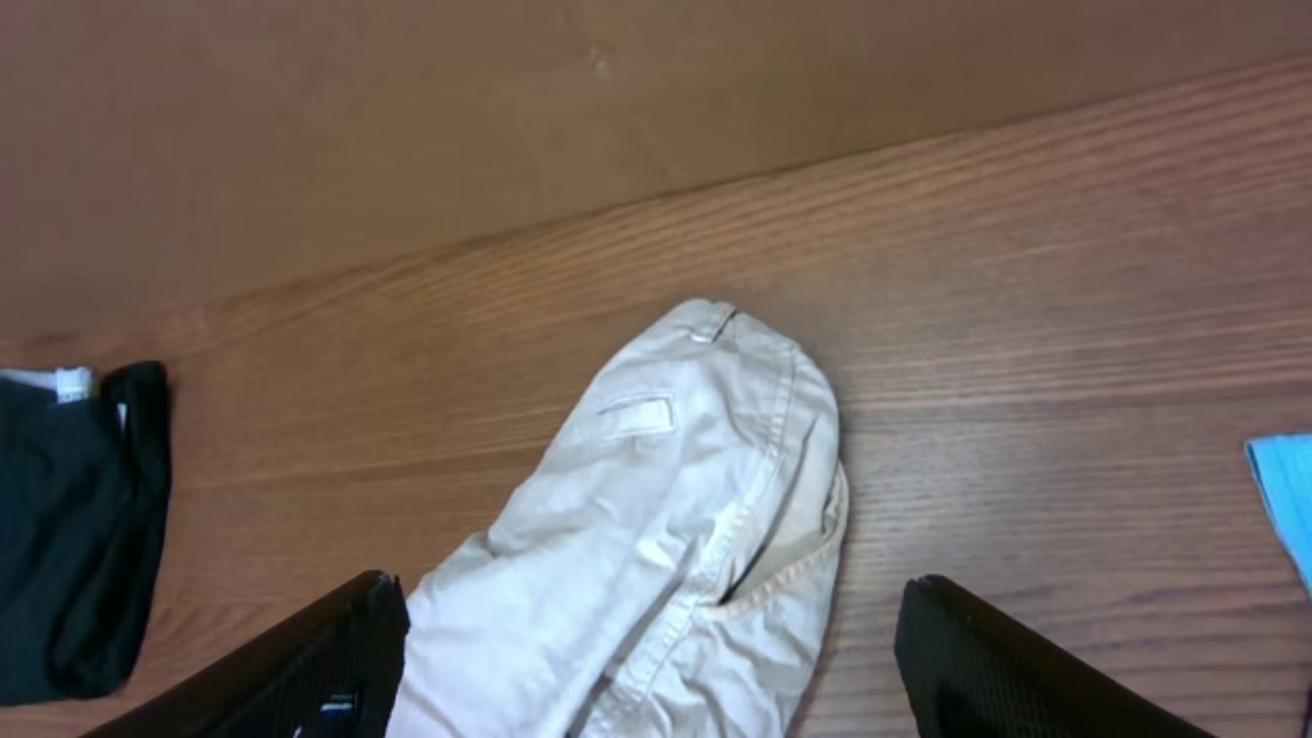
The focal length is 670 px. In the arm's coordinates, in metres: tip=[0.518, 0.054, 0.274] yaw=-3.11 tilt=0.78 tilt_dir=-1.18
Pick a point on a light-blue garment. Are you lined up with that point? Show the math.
Light-blue garment: pixel (1282, 452)
Where the gripper would land if lowered straight down: (817, 579)
Offset right in the image ≈ 0.203 m
Offset up in the image ≈ 0.057 m
Image right, in the arm's axes = (cos(yaw), sin(yaw)) = (cos(-3.11), sin(-3.11)) = (-1.000, -0.032)
Image up, in the arm's axes = (-sin(yaw), cos(yaw)) = (0.032, -1.000)
Move = offset right * image right + offset up * image up = 0.203 * (-1.000, -0.032) + 0.057 * (0.032, -1.000) = (-0.201, -0.063) m
Goal = tip + move = (0.518, 0.054) + (-0.201, -0.063) = (0.317, -0.009) m
Length of the move = sqrt((-0.201)^2 + (-0.063)^2) = 0.211 m
Lined up (within 0.02 m)? 0.211 >= 0.02, so no
